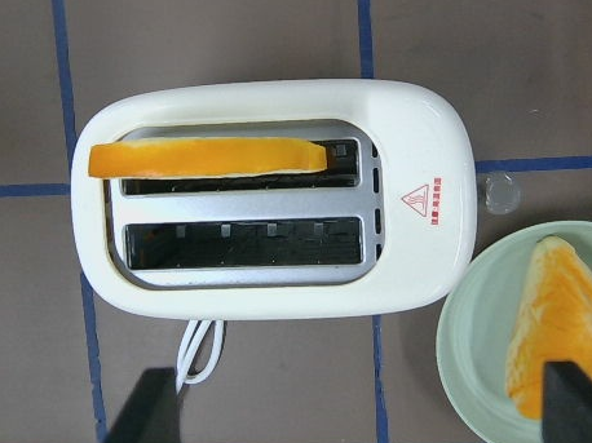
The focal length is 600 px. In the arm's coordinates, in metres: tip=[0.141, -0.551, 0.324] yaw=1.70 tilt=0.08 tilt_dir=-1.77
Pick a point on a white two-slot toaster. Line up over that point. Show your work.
White two-slot toaster: pixel (412, 252)
Where the gripper would land: (357, 247)
Offset right in the picture ~ 0.029 m
Offset up in the picture ~ -0.002 m
Picture right, in the arm's axes = (cos(yaw), sin(yaw)) = (cos(1.70), sin(1.70)) = (-0.129, 0.992)
Picture up, in the arm's axes = (-sin(yaw), cos(yaw)) = (-0.992, -0.129)
Move = offset right * picture right + offset up * picture up = 0.029 * (-0.129, 0.992) + (-0.002) * (-0.992, -0.129) = (-0.002, 0.029) m
Goal = tip + move = (0.141, -0.551) + (-0.002, 0.029) = (0.139, -0.522) m
Length of the move = sqrt((-0.002)**2 + 0.029**2) = 0.029 m
Already lined up (within 0.02 m)? 0.029 >= 0.02, so no
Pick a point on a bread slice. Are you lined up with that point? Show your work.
Bread slice: pixel (206, 159)
Where the gripper would land: (357, 247)
Offset right in the picture ~ -0.055 m
Offset up in the picture ~ 0.056 m
Picture right, in the arm's axes = (cos(yaw), sin(yaw)) = (cos(1.70), sin(1.70)) = (-0.129, 0.992)
Picture up, in the arm's axes = (-sin(yaw), cos(yaw)) = (-0.992, -0.129)
Move = offset right * picture right + offset up * picture up = -0.055 * (-0.129, 0.992) + 0.056 * (-0.992, -0.129) = (-0.048, -0.062) m
Goal = tip + move = (0.141, -0.551) + (-0.048, -0.062) = (0.093, -0.613) m
Length of the move = sqrt((-0.048)**2 + (-0.062)**2) = 0.078 m
Lined up (within 0.02 m)? 0.078 >= 0.02, so no
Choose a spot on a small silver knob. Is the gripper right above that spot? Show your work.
Small silver knob: pixel (496, 194)
Where the gripper would land: (357, 247)
Offset right in the picture ~ 0.077 m
Offset up in the picture ~ 0.026 m
Picture right, in the arm's axes = (cos(yaw), sin(yaw)) = (cos(1.70), sin(1.70)) = (-0.129, 0.992)
Picture up, in the arm's axes = (-sin(yaw), cos(yaw)) = (-0.992, -0.129)
Move = offset right * picture right + offset up * picture up = 0.077 * (-0.129, 0.992) + 0.026 * (-0.992, -0.129) = (-0.036, 0.073) m
Goal = tip + move = (0.141, -0.551) + (-0.036, 0.073) = (0.105, -0.478) m
Length of the move = sqrt((-0.036)**2 + 0.073**2) = 0.081 m
Lined up (within 0.02 m)? 0.081 >= 0.02, so no
